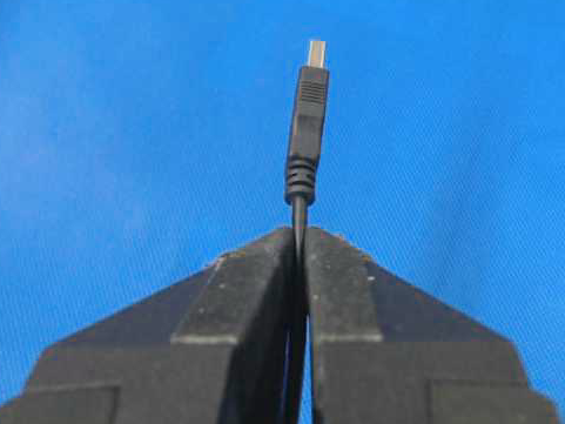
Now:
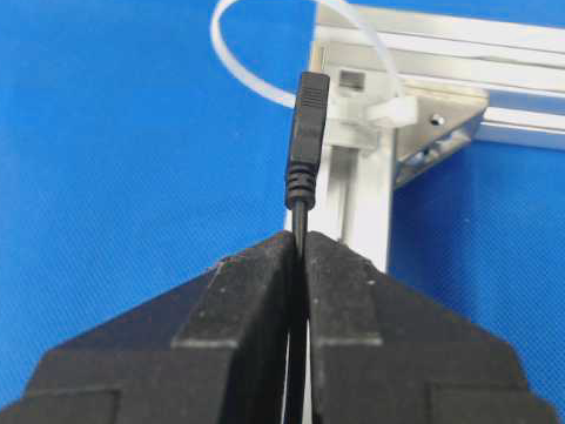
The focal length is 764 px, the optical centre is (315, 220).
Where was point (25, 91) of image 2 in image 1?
[422, 10]
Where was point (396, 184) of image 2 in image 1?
out of view
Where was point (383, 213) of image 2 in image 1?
out of view
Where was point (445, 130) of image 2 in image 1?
out of view
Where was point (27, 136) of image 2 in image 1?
[424, 49]
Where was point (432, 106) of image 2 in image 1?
out of view
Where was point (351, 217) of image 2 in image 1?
out of view
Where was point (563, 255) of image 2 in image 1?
out of view
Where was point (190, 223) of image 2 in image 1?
[562, 151]
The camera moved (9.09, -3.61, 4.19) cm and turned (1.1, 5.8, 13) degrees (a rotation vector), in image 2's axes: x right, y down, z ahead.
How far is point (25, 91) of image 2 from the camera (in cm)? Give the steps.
Match in image 1: (422, 10)
Lens distortion: small
Corrected for the turn = (422, 10) rotated by (-1.1, -5.8, -13) degrees = (297, 17)
Disparity in x = 297 − 25 = 272 px
Pixels from centre = 297 − 315 = -18 px
Depth = (focal length × move right − pixels from centre × move ahead) ÷ disparity = (764 × 9.09 − (-18) × 4.19) ÷ 272 = (6944.76 − (-75.42)) ÷ 272 = 7020.18 ÷ 272 = 25.8 cm
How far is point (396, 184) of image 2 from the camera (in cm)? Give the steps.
Match in image 1: out of view, so can't triangulate
Depth ≈ 23.3 cm
